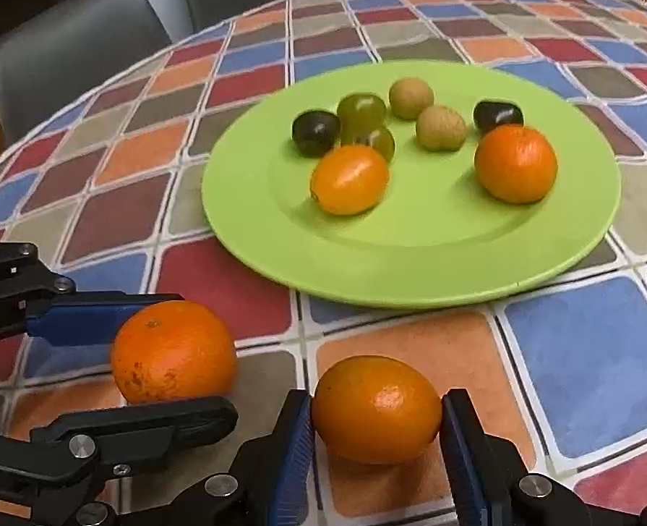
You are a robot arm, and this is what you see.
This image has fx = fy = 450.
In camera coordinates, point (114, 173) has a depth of 12 in.
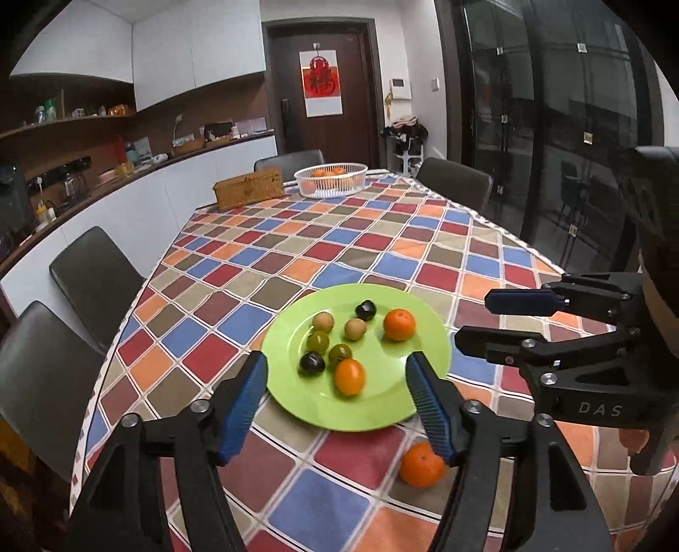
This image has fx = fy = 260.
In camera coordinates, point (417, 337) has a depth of 12 in.
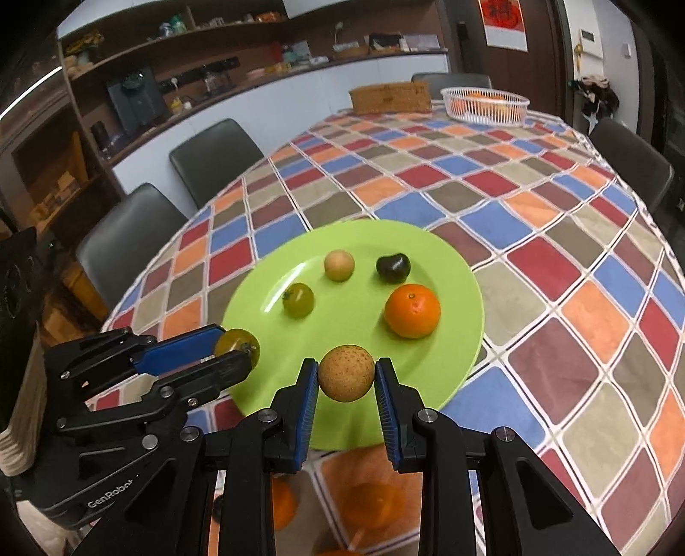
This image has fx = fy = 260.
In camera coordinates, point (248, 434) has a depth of 3 in.
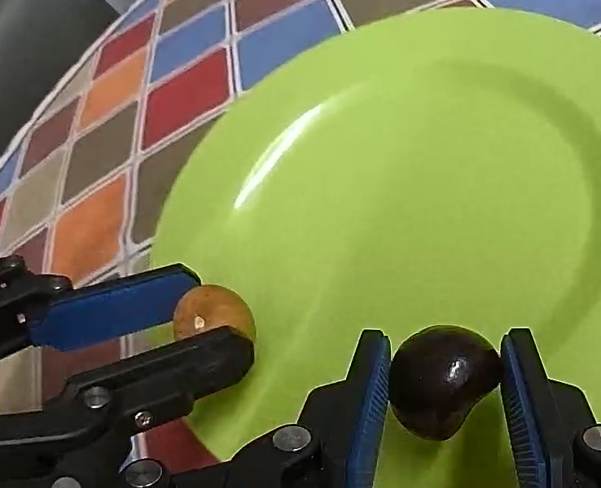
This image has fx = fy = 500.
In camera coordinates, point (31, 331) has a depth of 6 in.
